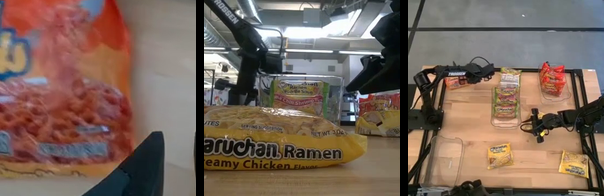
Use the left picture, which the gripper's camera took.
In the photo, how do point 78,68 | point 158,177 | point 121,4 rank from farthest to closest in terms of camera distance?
1. point 121,4
2. point 78,68
3. point 158,177

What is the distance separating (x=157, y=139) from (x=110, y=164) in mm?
59

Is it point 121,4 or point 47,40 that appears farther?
point 121,4

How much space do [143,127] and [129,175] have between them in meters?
0.092

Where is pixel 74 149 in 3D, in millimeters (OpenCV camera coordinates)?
(-11, 26, 151)

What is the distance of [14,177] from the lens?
177 mm

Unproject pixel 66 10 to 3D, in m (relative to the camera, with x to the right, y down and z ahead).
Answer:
(-0.015, -0.045, 0.149)

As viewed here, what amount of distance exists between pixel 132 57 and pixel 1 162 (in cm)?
9.3

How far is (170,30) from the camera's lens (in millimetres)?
165

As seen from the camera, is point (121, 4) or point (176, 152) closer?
point (176, 152)

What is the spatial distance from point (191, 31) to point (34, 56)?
8.8cm

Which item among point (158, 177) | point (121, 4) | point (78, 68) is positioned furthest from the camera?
point (121, 4)

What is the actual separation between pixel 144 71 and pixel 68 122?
5.3cm

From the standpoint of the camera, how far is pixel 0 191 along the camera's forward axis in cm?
18.3

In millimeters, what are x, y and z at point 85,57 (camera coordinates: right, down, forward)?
(-6, -20, 148)

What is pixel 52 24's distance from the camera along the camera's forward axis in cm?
15.0

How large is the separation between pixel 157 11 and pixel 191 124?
0.233 ft

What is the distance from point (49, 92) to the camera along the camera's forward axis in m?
0.150

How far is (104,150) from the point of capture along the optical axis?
5.85 inches

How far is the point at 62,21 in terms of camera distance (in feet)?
0.490

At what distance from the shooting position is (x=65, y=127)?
0.493ft

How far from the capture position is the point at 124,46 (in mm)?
158
